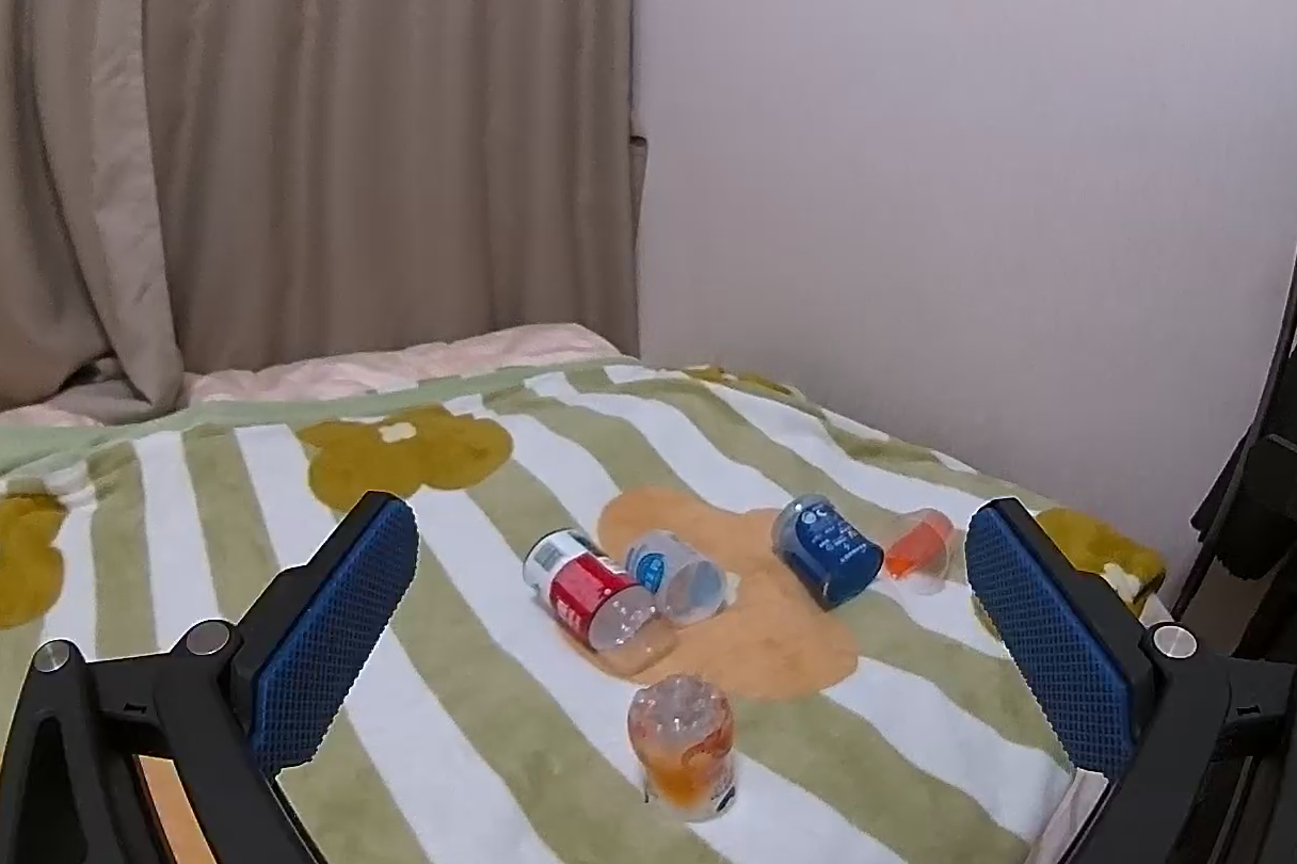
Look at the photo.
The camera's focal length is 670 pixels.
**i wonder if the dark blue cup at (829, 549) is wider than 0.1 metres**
no

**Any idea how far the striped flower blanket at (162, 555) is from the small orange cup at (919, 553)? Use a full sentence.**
Measured in 3D, the distance from the striped flower blanket to the small orange cup at (919, 553) is 0.723 metres.

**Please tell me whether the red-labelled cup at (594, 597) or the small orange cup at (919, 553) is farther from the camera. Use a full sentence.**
Of the red-labelled cup at (594, 597) and the small orange cup at (919, 553), the more remote from the camera is the small orange cup.

